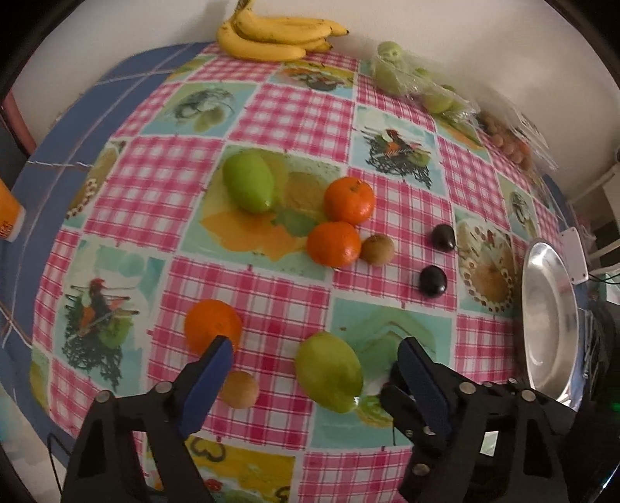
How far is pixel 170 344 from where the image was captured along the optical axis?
140mm

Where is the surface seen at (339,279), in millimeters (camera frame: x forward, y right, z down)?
(178, 19, 6)

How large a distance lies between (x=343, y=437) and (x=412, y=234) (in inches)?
7.12

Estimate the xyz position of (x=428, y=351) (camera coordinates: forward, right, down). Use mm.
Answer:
(174, 95, 66)

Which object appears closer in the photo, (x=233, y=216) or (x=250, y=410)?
(x=250, y=410)

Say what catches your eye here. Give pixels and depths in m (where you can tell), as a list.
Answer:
- green mango [329,371]: 0.125 m
- small brown kiwi [240,389]: 0.126 m
- steel plate [543,325]

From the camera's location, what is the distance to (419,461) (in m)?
0.076

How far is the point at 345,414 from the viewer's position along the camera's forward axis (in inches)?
5.82

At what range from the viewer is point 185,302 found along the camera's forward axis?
0.496 feet

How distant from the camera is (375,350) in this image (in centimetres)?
16.6

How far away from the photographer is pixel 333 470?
13.0cm

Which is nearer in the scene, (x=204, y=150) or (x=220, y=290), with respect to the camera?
(x=220, y=290)

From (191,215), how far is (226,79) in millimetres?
225

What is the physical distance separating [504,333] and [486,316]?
4.0cm

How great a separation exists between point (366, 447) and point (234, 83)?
1.369ft

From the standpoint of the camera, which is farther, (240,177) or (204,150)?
(204,150)

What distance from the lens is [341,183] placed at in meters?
0.167

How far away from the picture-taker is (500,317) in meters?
0.200
